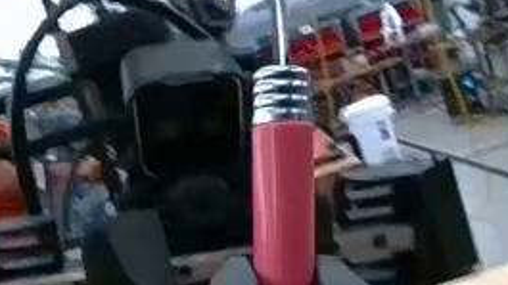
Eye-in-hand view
Can the hand, opened 0.96 in, get around the silver collar?
yes
